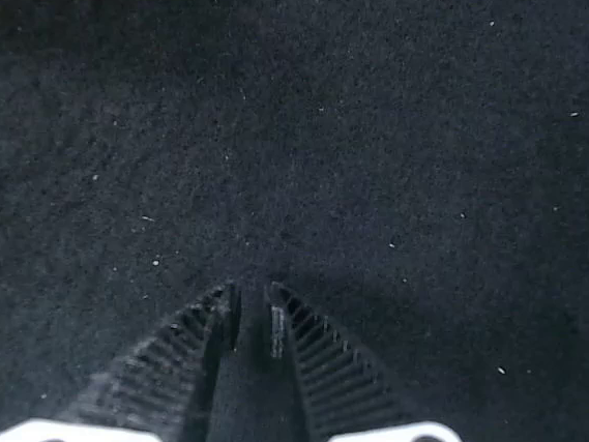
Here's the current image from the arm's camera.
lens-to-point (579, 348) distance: 13.1 cm.
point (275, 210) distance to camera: 13.2 cm.
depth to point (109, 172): 13.2 cm.
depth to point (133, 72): 13.5 cm.
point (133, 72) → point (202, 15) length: 2.7 cm.
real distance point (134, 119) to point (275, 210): 4.8 cm.
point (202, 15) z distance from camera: 14.1 cm.
